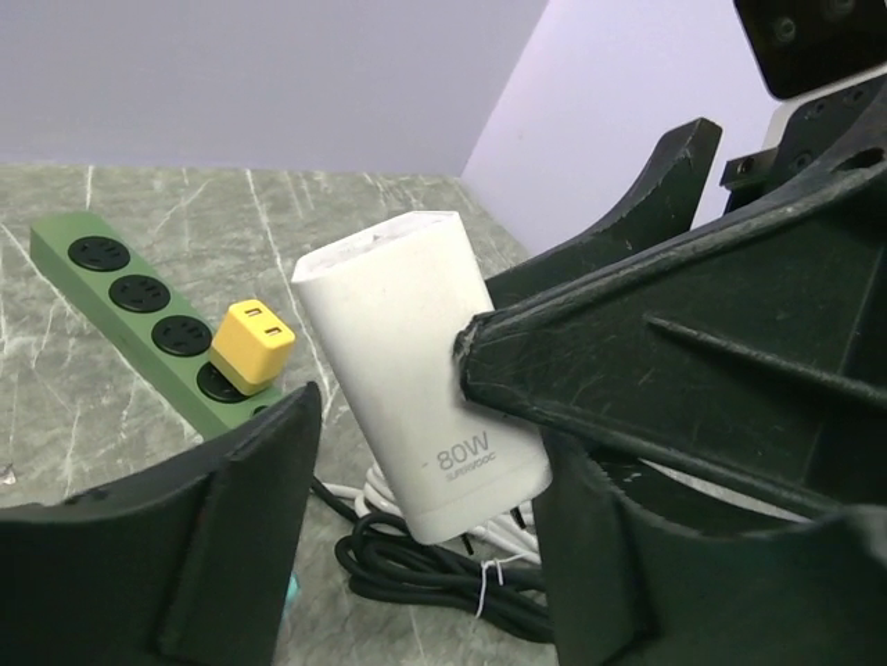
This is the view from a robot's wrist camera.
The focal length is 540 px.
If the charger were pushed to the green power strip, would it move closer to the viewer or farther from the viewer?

farther

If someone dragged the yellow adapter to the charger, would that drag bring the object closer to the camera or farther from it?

closer

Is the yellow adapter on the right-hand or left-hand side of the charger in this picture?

left

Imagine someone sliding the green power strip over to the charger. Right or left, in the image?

right

